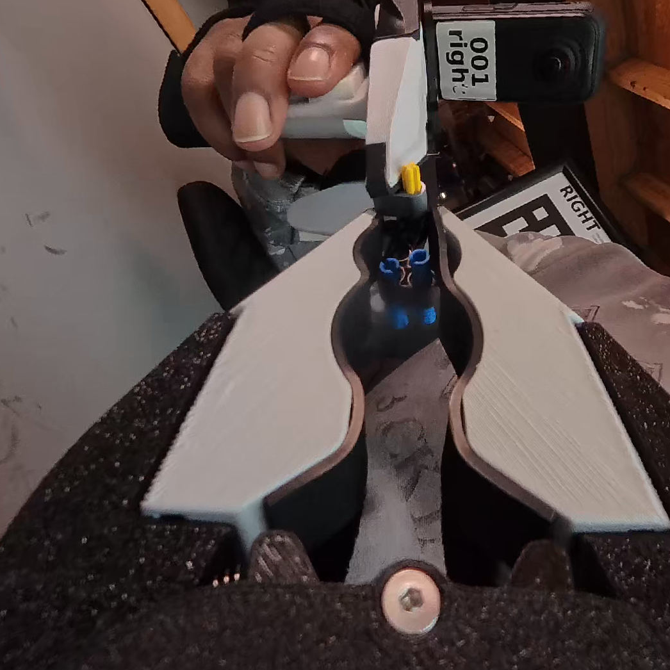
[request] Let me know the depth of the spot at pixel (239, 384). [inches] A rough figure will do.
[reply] approx. 3in
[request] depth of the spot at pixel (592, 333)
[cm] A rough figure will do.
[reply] approx. 9cm
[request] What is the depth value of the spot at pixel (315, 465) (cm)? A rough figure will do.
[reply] approx. 7cm
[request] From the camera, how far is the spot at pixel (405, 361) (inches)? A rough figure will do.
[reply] approx. 15in
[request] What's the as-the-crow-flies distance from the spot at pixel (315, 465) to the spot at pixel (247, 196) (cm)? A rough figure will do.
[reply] approx. 28cm
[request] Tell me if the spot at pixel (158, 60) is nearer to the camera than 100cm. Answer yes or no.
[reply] yes
